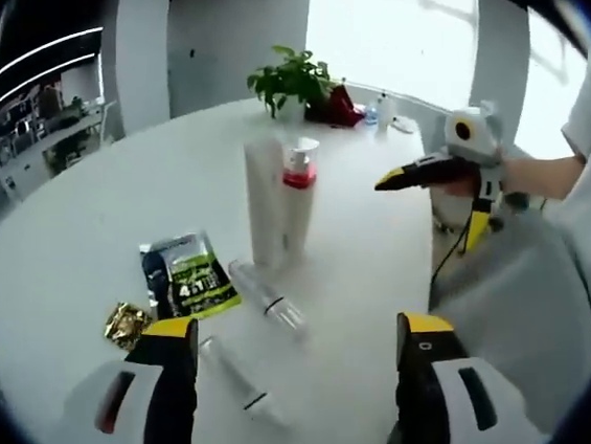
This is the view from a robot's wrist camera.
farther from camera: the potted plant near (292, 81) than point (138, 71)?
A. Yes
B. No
B. No
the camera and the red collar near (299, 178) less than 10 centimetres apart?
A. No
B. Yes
A. No
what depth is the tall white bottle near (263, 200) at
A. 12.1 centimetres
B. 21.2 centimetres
B. 21.2 centimetres
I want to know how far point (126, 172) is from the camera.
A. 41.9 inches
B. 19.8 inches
B. 19.8 inches
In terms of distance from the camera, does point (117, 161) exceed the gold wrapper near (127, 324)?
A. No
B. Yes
B. Yes
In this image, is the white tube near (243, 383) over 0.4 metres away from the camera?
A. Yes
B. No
B. No
